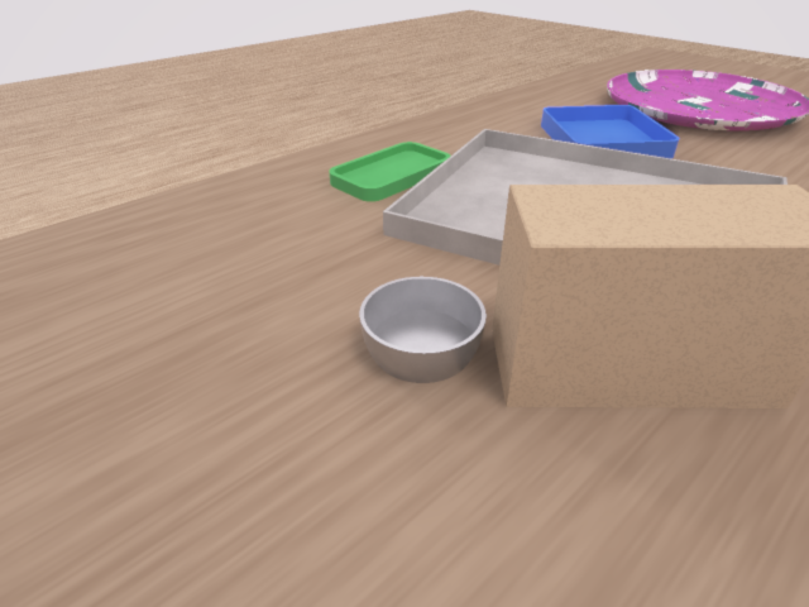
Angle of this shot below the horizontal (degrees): 36 degrees
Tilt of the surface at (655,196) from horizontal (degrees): 0 degrees
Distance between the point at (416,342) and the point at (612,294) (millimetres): 121 mm
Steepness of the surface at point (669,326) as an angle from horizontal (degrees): 90 degrees
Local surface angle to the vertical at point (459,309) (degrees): 12 degrees
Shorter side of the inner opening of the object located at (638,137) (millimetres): 107 mm
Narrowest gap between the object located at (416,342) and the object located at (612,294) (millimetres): 8 mm
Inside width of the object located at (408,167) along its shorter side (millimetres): 58 mm
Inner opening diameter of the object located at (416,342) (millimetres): 68 mm
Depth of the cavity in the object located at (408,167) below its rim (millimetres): 8 mm
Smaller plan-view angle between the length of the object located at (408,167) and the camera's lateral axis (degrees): 45 degrees
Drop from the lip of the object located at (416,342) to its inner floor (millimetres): 22 mm
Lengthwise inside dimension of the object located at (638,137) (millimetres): 123 mm
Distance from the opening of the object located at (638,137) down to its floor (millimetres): 17 mm
